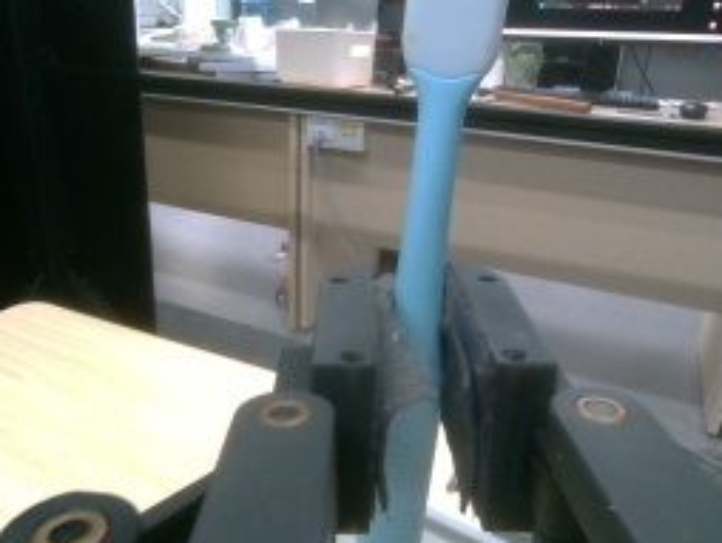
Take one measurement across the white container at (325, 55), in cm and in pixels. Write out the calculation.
Actual size ≈ 25.1 cm
Edges: (277, 58), (370, 58)
Size in the image = 370 - 277 = 93 px
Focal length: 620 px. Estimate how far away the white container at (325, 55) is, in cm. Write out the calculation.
Depth = focal length * actual size / size in the image = 620 * 25.1 / 93 = 167.3 cm
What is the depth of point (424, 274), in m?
0.09
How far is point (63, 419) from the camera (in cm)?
46.2
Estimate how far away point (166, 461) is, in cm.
42.6
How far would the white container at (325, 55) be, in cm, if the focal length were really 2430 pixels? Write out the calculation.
Depth = focal length * actual size / size in the image = 2430 * 25.1 / 93 = 655.8 cm
